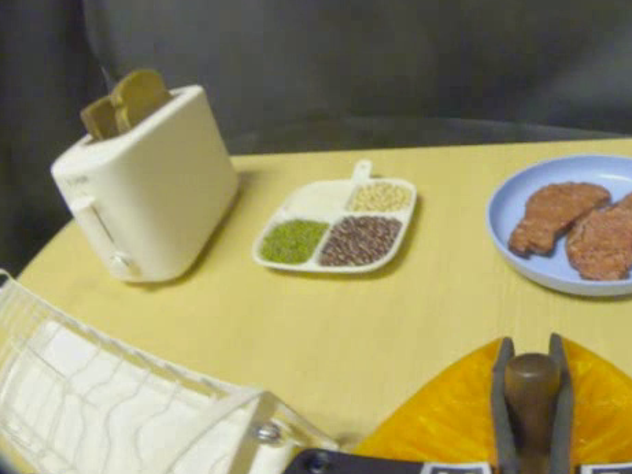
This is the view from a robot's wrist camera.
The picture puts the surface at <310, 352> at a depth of 38.4 cm.
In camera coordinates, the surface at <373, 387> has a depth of 33.3 cm.
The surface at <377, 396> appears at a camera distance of 32.5 cm.
